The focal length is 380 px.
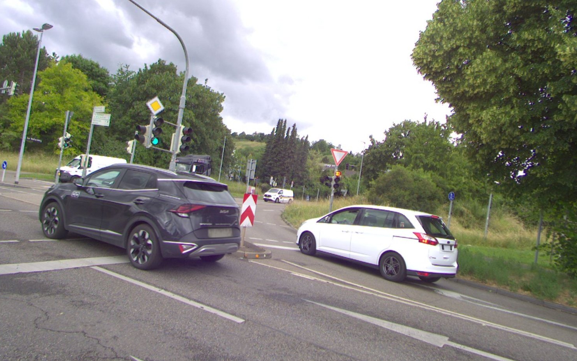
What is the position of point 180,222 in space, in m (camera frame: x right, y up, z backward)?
(-1.61, -0.60, -5.65)

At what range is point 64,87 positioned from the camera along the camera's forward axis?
158ft

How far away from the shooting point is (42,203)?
13.0m

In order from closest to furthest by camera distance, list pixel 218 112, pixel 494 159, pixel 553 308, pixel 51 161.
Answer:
1. pixel 553 308
2. pixel 494 159
3. pixel 51 161
4. pixel 218 112

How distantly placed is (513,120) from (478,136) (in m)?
1.87

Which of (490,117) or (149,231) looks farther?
(490,117)

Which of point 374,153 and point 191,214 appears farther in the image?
point 374,153

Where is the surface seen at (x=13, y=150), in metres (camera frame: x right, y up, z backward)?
(-33.58, 3.47, -45.64)

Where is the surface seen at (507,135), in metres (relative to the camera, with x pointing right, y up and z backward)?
(5.39, 1.06, -9.75)

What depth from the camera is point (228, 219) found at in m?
6.02

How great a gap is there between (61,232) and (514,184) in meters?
12.4

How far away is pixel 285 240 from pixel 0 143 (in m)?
47.5

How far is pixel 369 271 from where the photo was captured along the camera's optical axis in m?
9.71

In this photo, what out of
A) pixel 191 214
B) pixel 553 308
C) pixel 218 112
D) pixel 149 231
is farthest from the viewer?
pixel 218 112

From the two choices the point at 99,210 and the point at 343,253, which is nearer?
the point at 99,210

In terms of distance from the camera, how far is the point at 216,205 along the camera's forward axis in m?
5.81

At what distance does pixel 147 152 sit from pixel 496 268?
5060cm

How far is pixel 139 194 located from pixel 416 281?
6659 mm

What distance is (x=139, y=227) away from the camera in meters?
6.12

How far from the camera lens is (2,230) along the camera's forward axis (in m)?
7.46

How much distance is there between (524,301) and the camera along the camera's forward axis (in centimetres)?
938

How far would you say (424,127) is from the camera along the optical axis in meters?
36.8

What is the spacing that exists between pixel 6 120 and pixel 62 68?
29.9ft
